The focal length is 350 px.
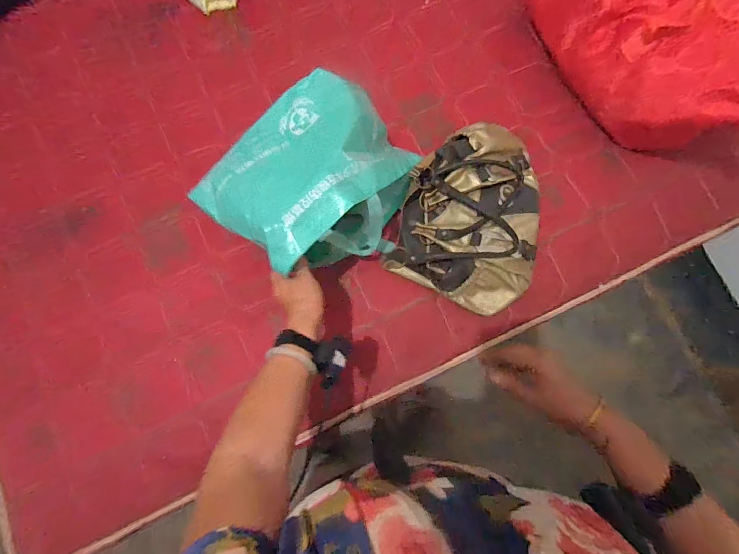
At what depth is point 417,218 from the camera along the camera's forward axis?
2.372 ft

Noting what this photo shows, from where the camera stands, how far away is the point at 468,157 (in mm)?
682

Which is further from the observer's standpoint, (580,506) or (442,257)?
(442,257)

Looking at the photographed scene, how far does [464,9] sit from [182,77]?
67.4 cm

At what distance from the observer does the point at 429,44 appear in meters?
0.816

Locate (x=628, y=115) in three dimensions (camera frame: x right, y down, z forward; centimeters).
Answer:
(49.2, -30.7, 66.8)

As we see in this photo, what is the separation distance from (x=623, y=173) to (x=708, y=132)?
0.139 meters

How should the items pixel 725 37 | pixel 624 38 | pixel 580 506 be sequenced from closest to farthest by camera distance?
1. pixel 580 506
2. pixel 725 37
3. pixel 624 38

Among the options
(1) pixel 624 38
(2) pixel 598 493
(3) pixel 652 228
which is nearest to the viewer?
(2) pixel 598 493

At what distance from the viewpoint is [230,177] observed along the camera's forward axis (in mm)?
573

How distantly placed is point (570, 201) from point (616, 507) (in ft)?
1.878

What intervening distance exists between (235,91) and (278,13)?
22.9cm

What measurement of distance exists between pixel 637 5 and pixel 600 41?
0.221ft

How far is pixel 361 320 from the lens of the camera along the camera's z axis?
2.283 feet

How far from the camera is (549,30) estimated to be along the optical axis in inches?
27.19

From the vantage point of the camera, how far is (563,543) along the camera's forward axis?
0.273m

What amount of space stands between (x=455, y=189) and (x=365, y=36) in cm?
46.0

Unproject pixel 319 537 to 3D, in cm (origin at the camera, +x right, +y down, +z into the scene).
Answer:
(-3.9, 20.3, 27.5)

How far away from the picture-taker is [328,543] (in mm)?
268

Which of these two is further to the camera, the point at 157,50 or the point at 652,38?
the point at 157,50

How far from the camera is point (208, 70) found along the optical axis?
864 millimetres

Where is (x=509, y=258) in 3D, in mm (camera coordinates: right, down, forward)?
(256, -34, 643)

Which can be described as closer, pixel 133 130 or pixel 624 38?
pixel 624 38
